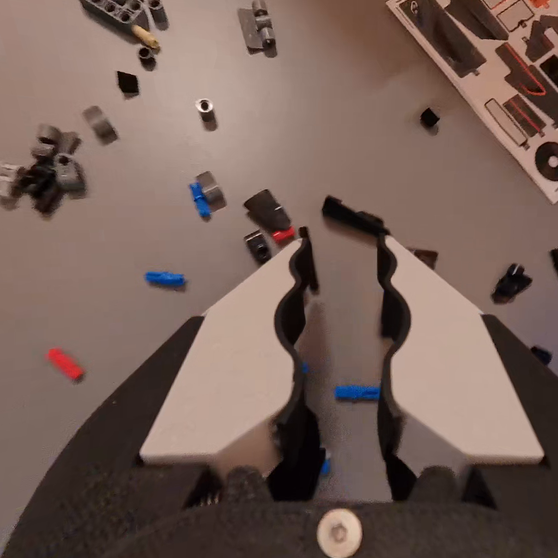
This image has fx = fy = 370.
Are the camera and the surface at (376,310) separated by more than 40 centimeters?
no
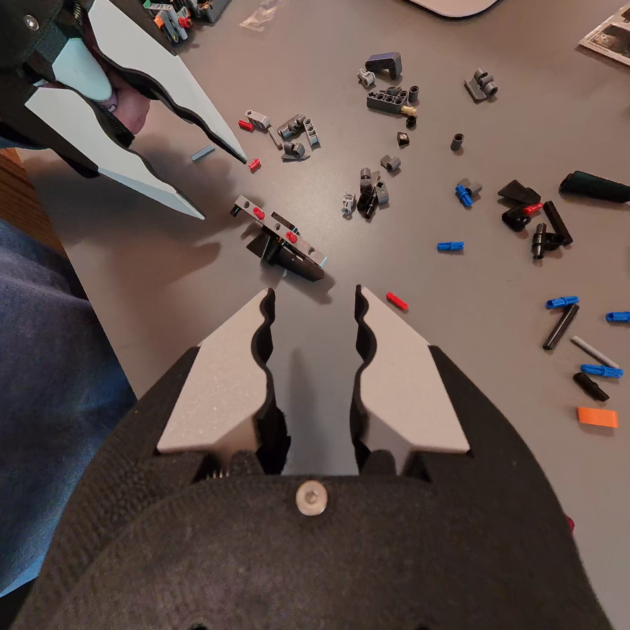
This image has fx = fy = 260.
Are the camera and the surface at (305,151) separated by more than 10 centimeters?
yes
